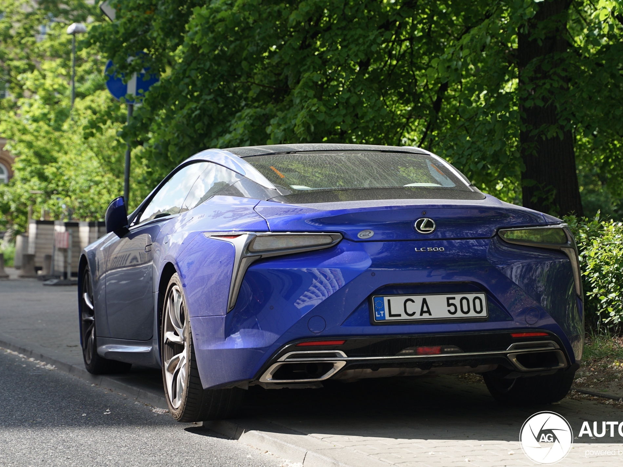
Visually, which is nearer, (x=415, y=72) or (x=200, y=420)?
(x=200, y=420)

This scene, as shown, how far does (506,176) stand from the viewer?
9811mm

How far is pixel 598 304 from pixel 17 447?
423 centimetres

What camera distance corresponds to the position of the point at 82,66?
40179mm

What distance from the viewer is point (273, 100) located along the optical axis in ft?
39.7

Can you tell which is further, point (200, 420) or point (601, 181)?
point (601, 181)

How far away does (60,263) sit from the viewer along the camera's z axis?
2174 cm

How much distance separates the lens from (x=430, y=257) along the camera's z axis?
15.0 feet

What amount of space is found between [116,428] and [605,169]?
9704mm

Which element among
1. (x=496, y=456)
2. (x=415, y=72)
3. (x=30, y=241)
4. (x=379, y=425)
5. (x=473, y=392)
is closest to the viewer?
(x=496, y=456)

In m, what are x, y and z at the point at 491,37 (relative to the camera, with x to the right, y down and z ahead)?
(1.75, -1.91, 9.44)

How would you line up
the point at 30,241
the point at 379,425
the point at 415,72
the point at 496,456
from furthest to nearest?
the point at 30,241
the point at 415,72
the point at 379,425
the point at 496,456

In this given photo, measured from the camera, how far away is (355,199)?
4866 millimetres

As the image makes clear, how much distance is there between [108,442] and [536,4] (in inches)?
241

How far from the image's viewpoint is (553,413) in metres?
5.31

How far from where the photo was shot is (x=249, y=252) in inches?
181

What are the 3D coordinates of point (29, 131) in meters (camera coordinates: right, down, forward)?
(-10.89, -3.95, 37.19)

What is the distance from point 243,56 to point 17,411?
21.3ft

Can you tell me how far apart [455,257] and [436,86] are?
7845mm

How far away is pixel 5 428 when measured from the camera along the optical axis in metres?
5.47

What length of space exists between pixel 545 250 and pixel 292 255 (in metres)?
1.29

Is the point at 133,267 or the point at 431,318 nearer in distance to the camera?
the point at 431,318

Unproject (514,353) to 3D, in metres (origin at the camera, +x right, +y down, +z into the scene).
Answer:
(0.99, 0.58, 4.70)
